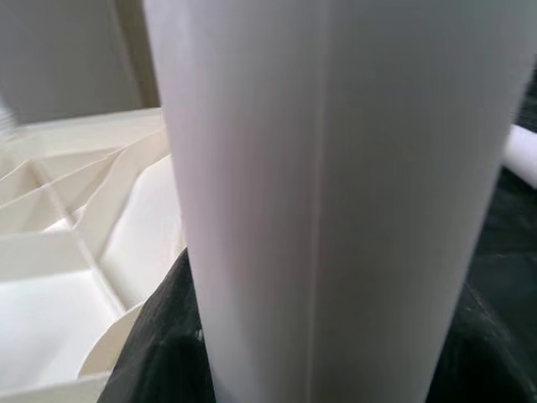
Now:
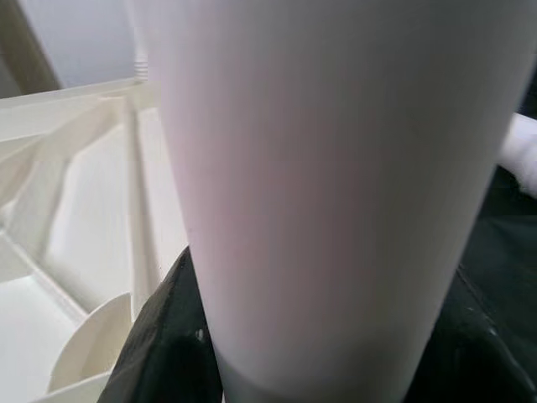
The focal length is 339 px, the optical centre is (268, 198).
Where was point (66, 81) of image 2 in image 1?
hidden
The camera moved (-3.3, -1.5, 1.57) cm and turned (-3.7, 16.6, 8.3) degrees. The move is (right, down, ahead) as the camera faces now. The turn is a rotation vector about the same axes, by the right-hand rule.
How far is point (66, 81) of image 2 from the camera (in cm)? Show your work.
Same point in image 1: hidden, so can't triangulate
Depth ~ 53.0 cm
